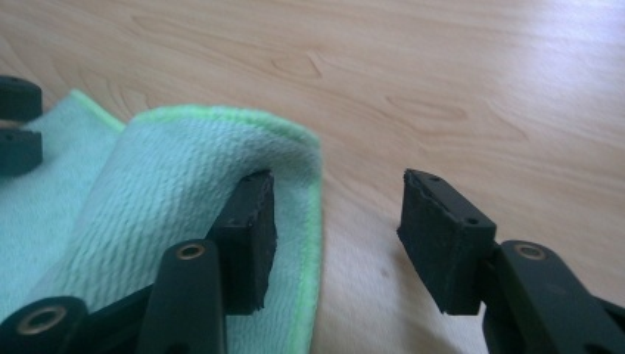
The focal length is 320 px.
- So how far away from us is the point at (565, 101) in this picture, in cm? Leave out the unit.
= 13.9
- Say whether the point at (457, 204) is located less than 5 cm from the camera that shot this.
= Nope
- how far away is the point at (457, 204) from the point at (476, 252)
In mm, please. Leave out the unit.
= 12
